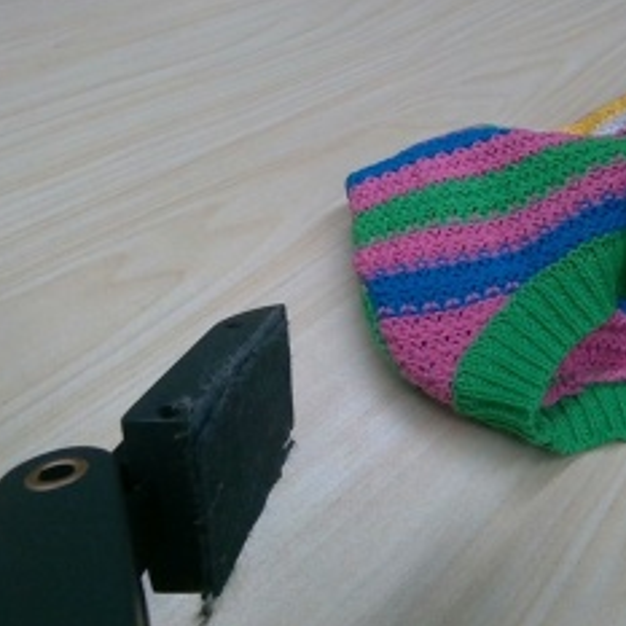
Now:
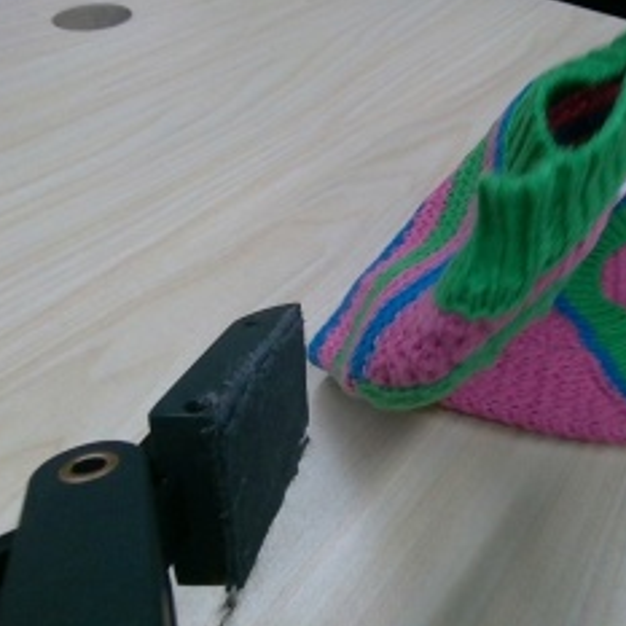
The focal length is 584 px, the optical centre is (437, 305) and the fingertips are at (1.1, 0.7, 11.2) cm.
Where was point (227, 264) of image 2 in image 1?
[330, 152]
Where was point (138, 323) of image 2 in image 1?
[250, 190]
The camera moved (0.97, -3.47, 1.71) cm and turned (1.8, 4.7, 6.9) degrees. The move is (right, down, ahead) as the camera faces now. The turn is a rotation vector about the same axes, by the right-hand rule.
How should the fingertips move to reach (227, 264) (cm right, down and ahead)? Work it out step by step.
Same point in image 1: (330, 152)
Lens distortion: small
With the camera's turn undone = (330, 152) rotated by (-1.8, -4.7, -6.9) degrees = (264, 186)
Parallax in y = 186 - 264 = -78 px
Pixels from centre = 186 - 305 = -119 px
Depth = (focal length * move down - pixels from centre * move ahead) / parallax = (584 * (-3.47) - (-119) * 1.71) / (-78) = (-2026.48 - (-203.49)) / (-78) = -1822.99 / (-78) = 23.4 cm
Right of the camera = (x - centre x) * depth / focal length = (227 - 437) * 23.4 / 584 = -8.4 cm
Down from the camera = (y - centre y) * depth / focal length = (264 - 305) * 23.4 / 584 = -1.6 cm
From the fingertips = (right, down, depth) - fingertips = (-8.4, -1.6, 23.4) - (1.1, 0.7, 11.2) = (-9.5, -2.3, 12.2) cm
If I closed now, would that point be between the fingertips? no
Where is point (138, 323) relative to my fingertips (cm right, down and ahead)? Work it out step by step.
Same point in image 1: (250, 190)
Lens distortion: small
With the camera's turn undone = (250, 190) rotated by (-1.8, -4.7, -6.9) degrees = (185, 232)
Parallax in y = 232 - 323 = -91 px
Pixels from centre = 232 - 305 = -73 px
Depth = (focal length * move down - pixels from centre * move ahead) / parallax = (584 * (-3.47) - (-73) * 1.71) / (-91) = (-2026.48 - (-124.83)) / (-91) = -1901.65 / (-91) = 20.9 cm
Right of the camera = (x - centre x) * depth / focal length = (138 - 437) * 20.9 / 584 = -10.7 cm
Down from the camera = (y - centre y) * depth / focal length = (323 - 305) * 20.9 / 584 = 0.6 cm
From the fingertips = (right, down, depth) - fingertips = (-10.7, 0.6, 20.9) - (1.1, 0.7, 11.2) = (-11.8, -0.1, 9.7) cm
If I closed now, would that point be between the fingertips? no
